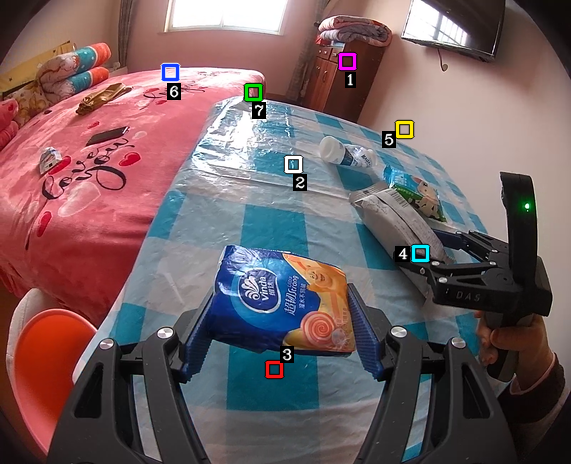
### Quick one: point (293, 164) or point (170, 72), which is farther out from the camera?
point (170, 72)

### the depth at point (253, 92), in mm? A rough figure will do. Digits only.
954

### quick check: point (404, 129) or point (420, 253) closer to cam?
point (420, 253)

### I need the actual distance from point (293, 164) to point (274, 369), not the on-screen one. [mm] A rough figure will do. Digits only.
225

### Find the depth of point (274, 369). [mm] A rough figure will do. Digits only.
115

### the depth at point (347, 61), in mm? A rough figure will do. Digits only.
1165

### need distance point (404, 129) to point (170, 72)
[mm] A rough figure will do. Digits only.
1585

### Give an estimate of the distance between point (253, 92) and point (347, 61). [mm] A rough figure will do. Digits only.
828

